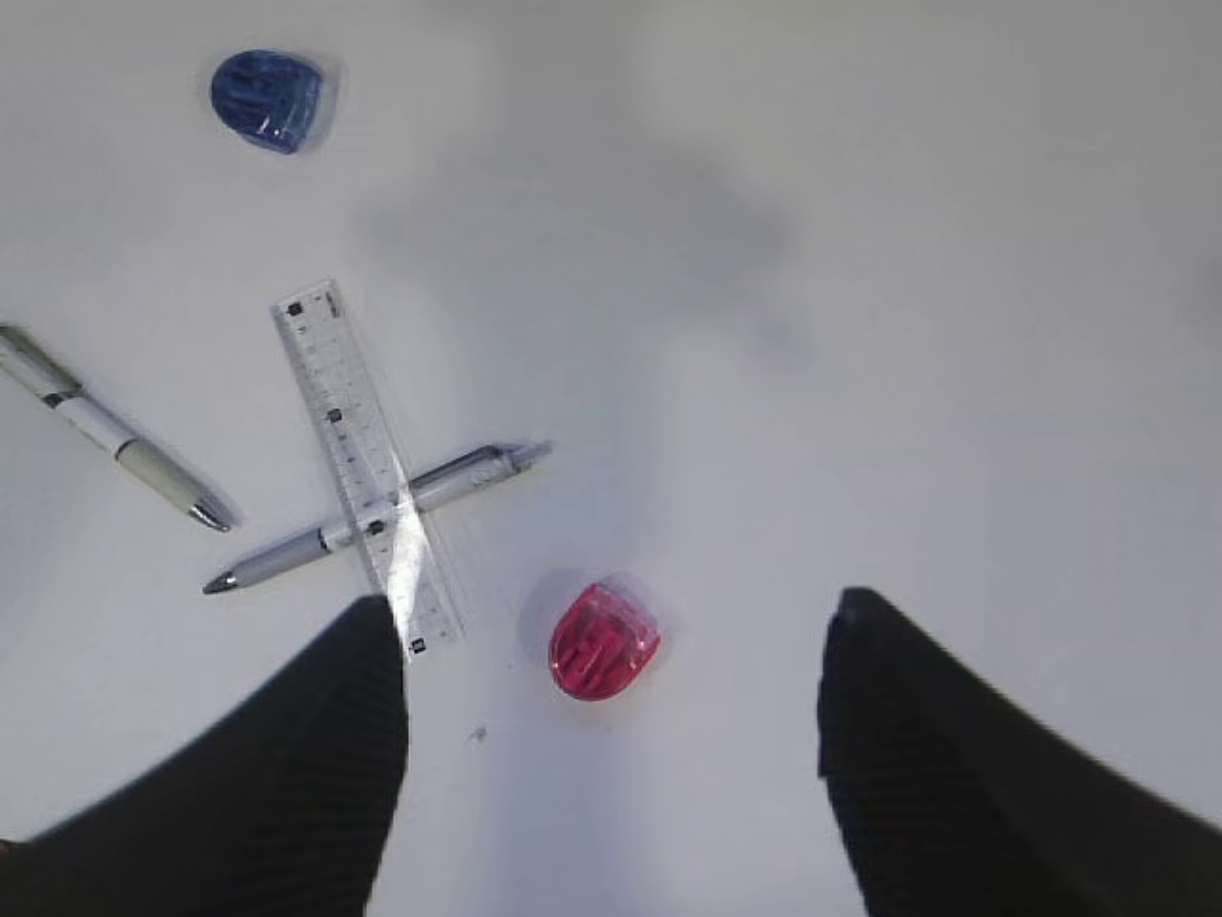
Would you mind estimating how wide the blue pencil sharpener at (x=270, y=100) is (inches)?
Around 1.7 in
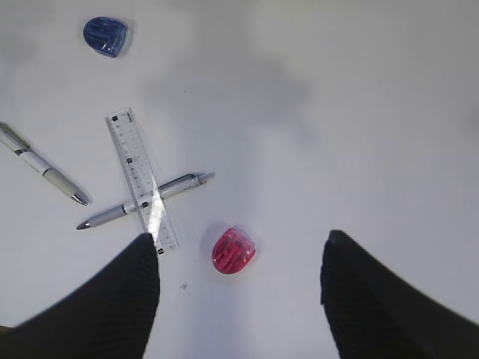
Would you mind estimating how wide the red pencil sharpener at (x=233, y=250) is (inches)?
Around 1.8 in
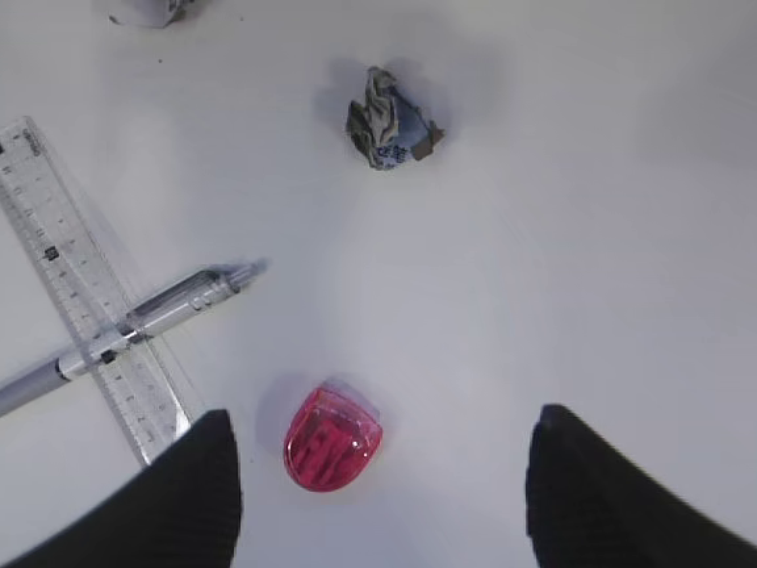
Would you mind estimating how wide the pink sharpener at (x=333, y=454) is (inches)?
Around 1.5 in
